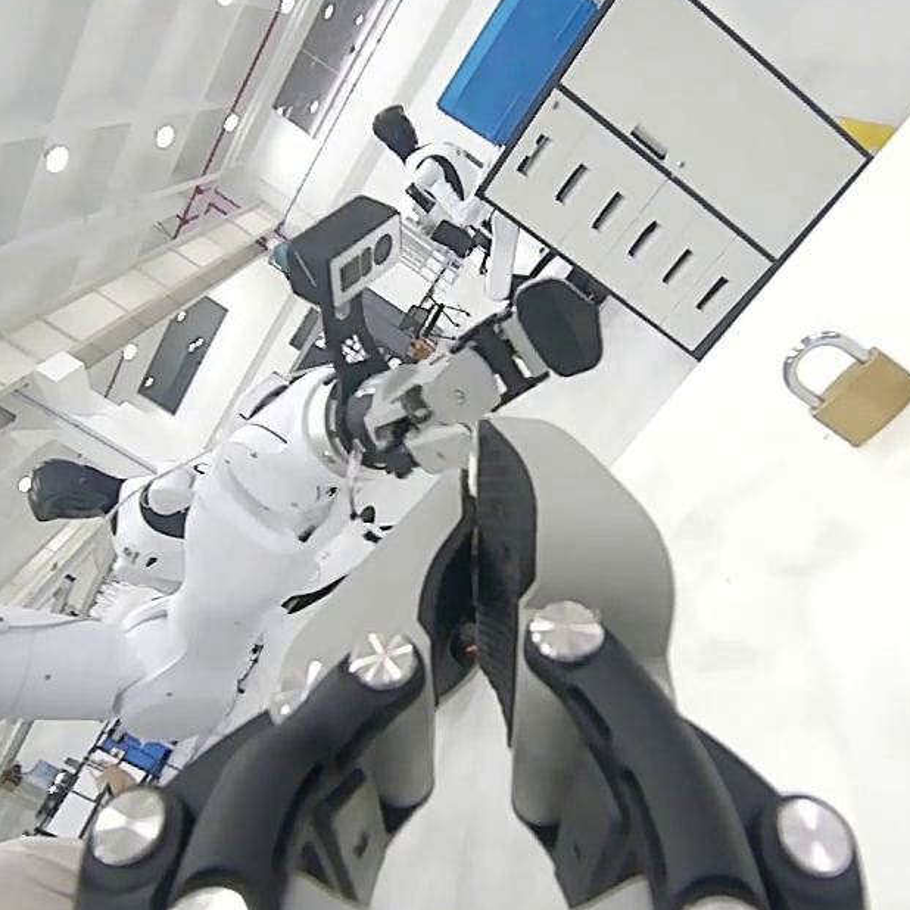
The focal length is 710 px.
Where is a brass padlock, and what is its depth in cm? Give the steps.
Pixel: (869, 390)
Edge pixels: (818, 420), (871, 349)
Size in the image = sqrt((871 - 818)^2 + (420 - 349)^2) = 89 px
True size: about 4.1 cm
Distance from the camera = focal length * true size / size in the image = 710 * 4.1 / 89 = 32.7 cm
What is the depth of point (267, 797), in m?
0.072
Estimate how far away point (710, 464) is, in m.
0.482
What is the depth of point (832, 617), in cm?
31.1
